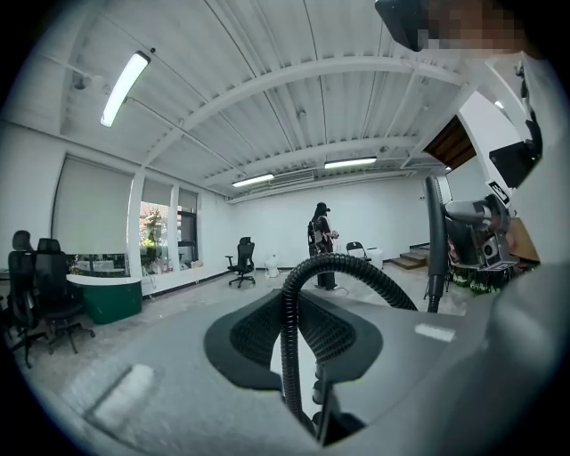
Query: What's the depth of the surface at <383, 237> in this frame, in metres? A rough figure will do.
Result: 3.3 m.
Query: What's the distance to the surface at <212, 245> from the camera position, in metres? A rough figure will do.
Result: 3.6 m.
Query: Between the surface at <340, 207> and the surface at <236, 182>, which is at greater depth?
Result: The surface at <340, 207>.
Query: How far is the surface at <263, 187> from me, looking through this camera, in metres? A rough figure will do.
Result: 4.1 m.
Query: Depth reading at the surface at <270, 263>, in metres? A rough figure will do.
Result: 3.6 m.
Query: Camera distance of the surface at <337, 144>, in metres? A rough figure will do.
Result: 2.4 m.
